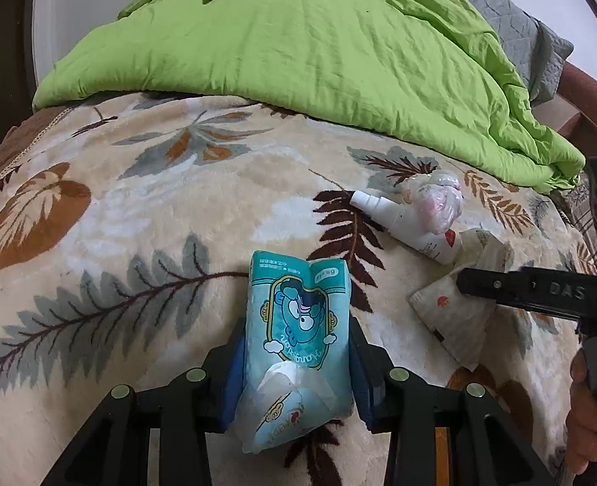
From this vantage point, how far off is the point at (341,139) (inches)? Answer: 12.5 inches
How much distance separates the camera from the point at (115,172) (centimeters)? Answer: 18.7 centimeters
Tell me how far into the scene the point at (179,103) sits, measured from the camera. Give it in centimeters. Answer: 27.1 centimeters
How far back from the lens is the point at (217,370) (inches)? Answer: 3.1 inches
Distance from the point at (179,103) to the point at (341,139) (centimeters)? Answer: 21.3 centimeters
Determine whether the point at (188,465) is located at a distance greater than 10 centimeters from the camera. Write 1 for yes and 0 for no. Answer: 0
